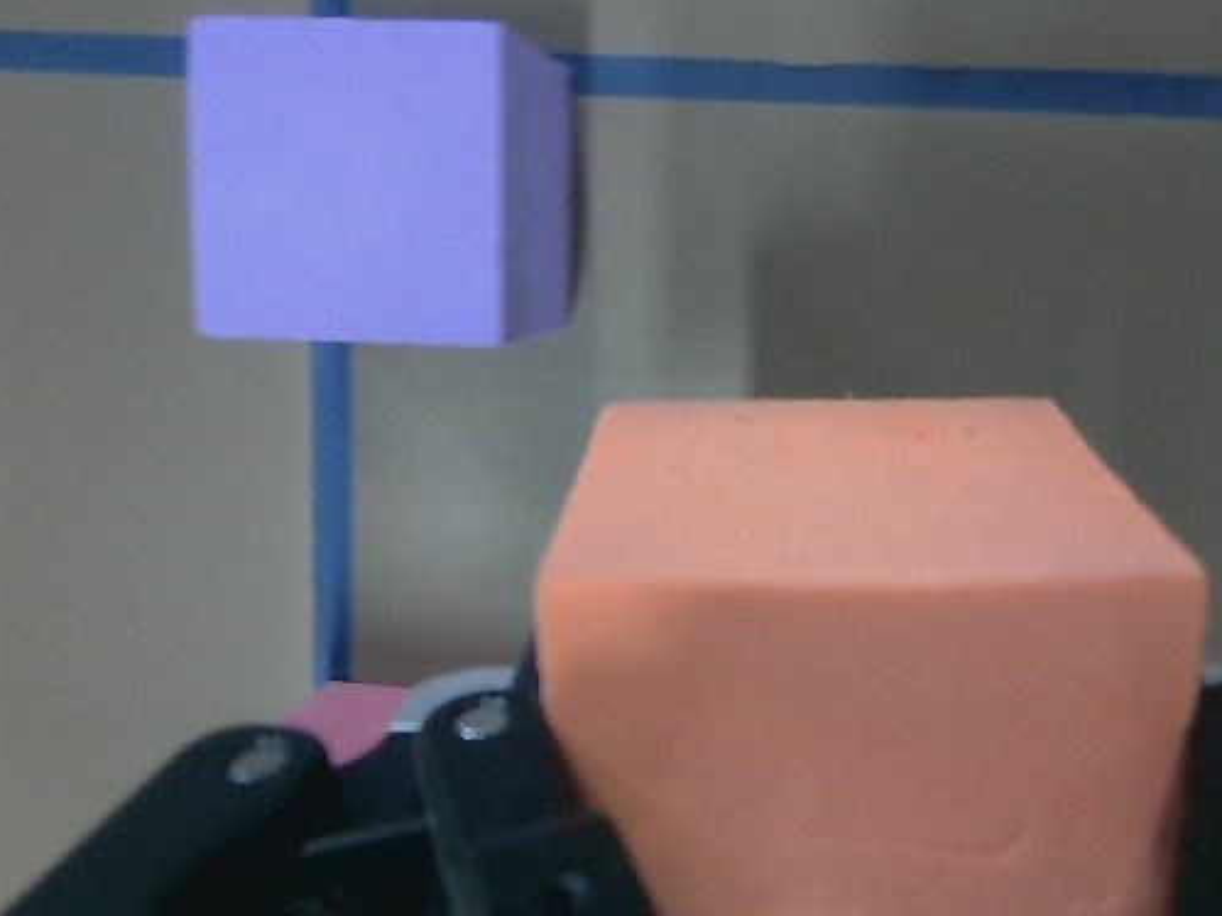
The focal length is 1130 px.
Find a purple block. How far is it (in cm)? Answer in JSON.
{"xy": [383, 162], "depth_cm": 21.3}
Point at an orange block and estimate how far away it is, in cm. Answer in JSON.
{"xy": [873, 647], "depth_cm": 10.6}
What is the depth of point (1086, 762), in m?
0.11
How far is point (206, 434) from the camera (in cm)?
27.3
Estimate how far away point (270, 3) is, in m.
0.27
